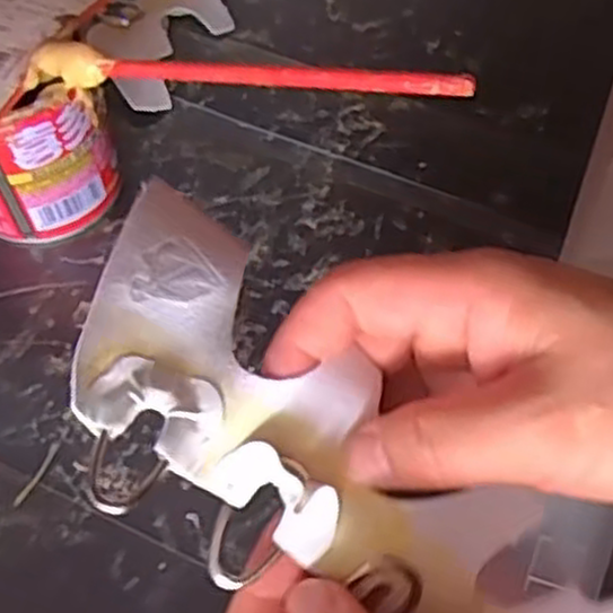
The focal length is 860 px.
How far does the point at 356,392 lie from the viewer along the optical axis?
22.7 centimetres

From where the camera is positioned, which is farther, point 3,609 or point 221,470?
point 3,609

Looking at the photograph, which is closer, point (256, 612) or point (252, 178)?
point (256, 612)

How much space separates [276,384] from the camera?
8.60 inches

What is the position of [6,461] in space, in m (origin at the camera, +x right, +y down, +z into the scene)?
(-0.104, 0.053, 0.303)

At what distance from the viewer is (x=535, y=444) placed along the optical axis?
0.190 m

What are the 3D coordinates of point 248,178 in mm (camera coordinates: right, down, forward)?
(-24, -54, 360)

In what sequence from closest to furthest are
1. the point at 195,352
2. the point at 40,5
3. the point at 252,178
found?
1. the point at 195,352
2. the point at 40,5
3. the point at 252,178

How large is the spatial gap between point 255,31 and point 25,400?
20.8 cm

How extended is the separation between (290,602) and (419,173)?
0.677ft

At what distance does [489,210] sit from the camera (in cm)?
34.9

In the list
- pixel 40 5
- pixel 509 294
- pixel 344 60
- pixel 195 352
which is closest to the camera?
pixel 509 294

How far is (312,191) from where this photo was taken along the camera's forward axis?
35.6 cm

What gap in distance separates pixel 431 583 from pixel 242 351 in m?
0.129

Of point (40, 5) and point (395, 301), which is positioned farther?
point (40, 5)

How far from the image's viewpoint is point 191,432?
215 millimetres

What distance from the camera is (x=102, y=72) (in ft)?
0.953

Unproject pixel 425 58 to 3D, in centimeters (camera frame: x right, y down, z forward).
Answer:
(5.7, -11.9, 40.2)

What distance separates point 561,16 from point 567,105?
0.188 ft

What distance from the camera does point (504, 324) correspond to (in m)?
0.201

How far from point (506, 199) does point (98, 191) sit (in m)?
0.166

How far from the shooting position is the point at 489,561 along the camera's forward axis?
21.7 centimetres

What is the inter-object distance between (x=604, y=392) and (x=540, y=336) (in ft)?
0.062
